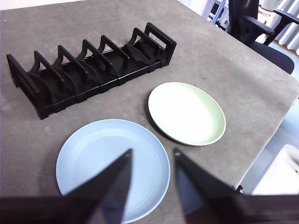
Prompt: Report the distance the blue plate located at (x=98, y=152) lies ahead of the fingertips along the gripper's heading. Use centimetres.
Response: 24.2

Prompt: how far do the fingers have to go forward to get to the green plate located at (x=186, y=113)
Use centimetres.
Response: 39.2

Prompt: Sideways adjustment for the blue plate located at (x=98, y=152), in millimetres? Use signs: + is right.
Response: -105

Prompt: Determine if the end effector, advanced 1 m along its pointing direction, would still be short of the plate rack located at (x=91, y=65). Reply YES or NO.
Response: NO.

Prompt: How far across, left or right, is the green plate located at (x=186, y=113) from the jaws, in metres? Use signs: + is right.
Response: +0.087

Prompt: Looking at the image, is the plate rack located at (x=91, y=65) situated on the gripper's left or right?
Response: left

